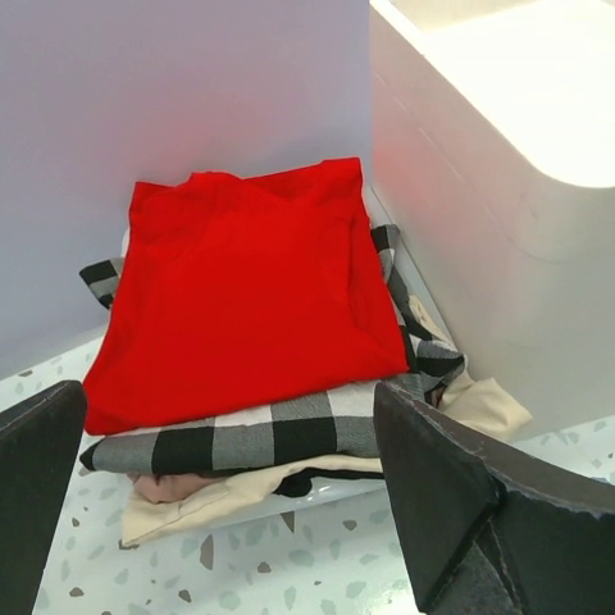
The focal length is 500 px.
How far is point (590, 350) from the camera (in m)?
0.33
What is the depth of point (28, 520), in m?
0.11
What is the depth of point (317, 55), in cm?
49.7
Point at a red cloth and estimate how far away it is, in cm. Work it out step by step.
Position in the image: (251, 301)
Endpoints: (111, 311), (379, 265)
Apparent size = √((379 − 111)² + (311 − 265)²) = 272 px
Real size ≈ 23.5 cm
Distance from the camera = focal length × real size ÷ apparent size = 500 × 23.5 ÷ 272 = 43.2 cm
